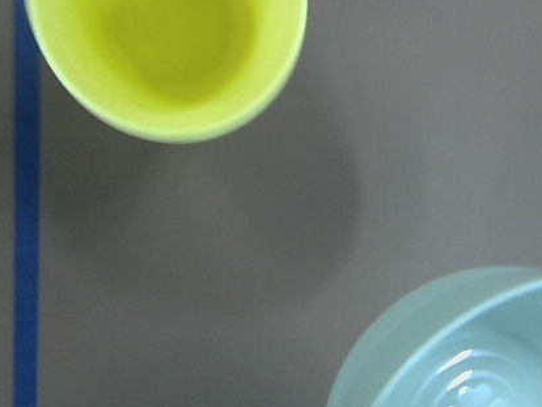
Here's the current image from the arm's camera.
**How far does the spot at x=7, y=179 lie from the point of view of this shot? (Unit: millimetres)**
Depth: 251 mm.

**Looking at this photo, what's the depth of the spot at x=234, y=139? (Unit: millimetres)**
About 262 mm from the camera.

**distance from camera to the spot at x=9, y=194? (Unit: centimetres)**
25.2 cm.

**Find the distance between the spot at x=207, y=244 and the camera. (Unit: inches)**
About 10.6 in from the camera.

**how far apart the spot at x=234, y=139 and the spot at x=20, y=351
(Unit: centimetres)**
12.9 cm

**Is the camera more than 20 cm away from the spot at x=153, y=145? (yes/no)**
yes

